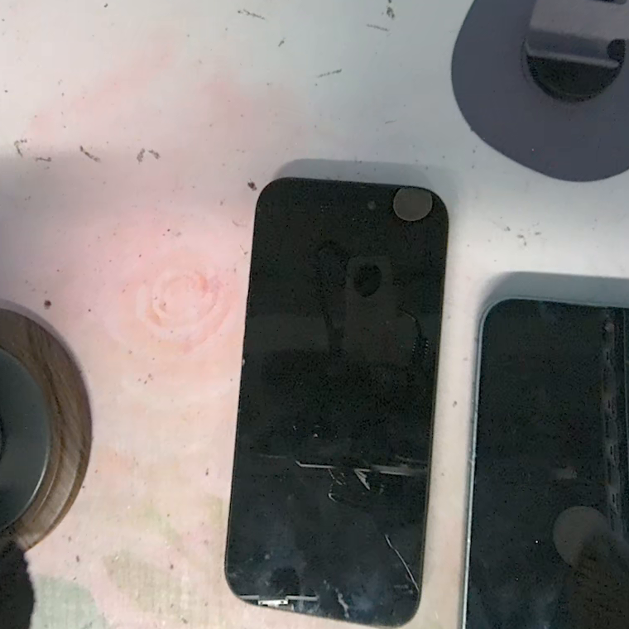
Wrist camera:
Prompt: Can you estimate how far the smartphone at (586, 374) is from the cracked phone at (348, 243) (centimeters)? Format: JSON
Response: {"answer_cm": 9.4}

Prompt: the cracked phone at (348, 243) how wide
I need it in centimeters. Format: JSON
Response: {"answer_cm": 7.1}

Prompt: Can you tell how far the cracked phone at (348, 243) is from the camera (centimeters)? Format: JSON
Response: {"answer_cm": 21.1}

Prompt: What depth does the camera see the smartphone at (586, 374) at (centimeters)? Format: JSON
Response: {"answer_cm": 19.8}

